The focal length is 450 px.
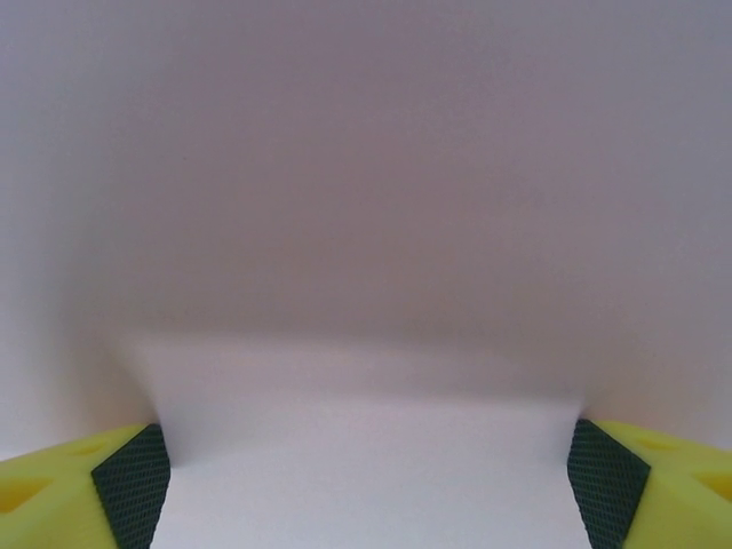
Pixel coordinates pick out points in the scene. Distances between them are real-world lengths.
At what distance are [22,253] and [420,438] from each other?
0.261 ft

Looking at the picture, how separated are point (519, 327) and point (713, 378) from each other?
4.0cm

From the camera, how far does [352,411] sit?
0.288ft

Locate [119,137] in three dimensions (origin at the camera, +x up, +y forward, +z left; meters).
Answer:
(0.021, 0.067, 0.036)

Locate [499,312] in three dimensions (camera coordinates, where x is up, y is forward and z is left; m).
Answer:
(-0.006, 0.078, -0.024)

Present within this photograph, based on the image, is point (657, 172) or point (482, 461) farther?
point (482, 461)

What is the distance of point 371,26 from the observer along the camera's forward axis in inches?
2.37

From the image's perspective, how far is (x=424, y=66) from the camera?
2.45 inches

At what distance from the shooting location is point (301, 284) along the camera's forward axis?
0.251ft

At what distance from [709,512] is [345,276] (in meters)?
0.06

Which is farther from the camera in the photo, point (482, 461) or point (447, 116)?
point (482, 461)

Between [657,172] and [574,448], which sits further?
[574,448]

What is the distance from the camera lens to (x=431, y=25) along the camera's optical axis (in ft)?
0.20

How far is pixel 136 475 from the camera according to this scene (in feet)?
0.27

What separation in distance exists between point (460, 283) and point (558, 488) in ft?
0.18

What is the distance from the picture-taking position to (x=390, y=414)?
8.8 cm

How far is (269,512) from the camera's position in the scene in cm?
10.0
